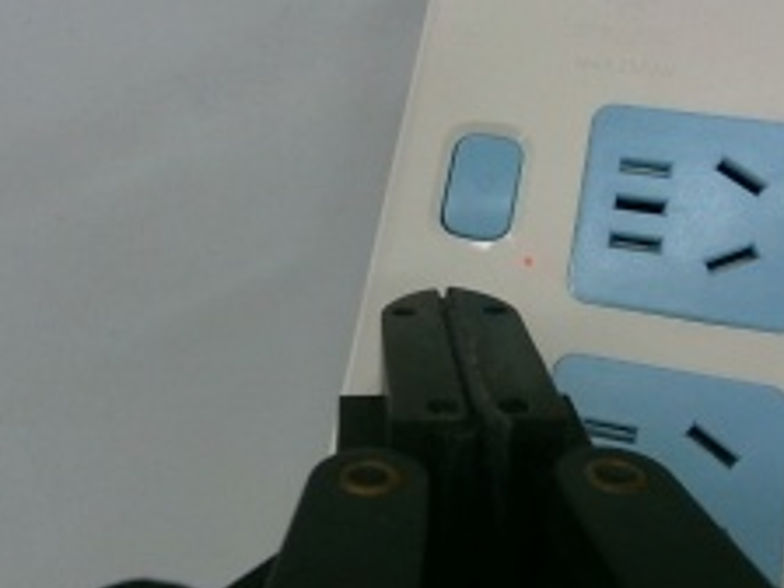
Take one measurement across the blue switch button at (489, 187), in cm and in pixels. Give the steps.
Actual span ~ 1.1 cm
Edge pixels: (450, 181), (516, 192)
Apparent span = sqrt((516 - 450)**2 + (192 - 181)**2) = 67 px
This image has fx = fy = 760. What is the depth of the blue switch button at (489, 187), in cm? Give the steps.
Depth = focal length * actual span / apparent span = 760 * 1.1 / 67 = 12.5 cm
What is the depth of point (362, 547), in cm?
6.1
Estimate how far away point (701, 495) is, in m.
0.106
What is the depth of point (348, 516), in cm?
6.5
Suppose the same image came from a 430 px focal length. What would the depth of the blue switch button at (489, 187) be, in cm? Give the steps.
Depth = focal length * actual span / apparent span = 430 * 1.1 / 67 = 7.1 cm
